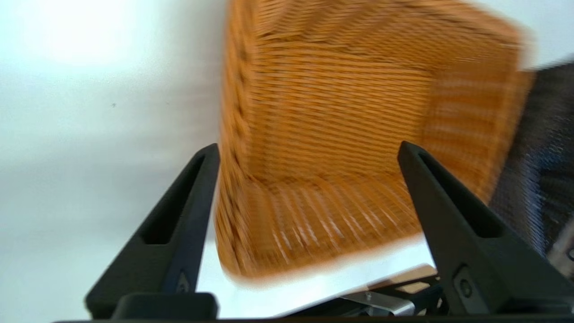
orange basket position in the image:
(341, 134)
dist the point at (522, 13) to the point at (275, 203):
44.3 centimeters
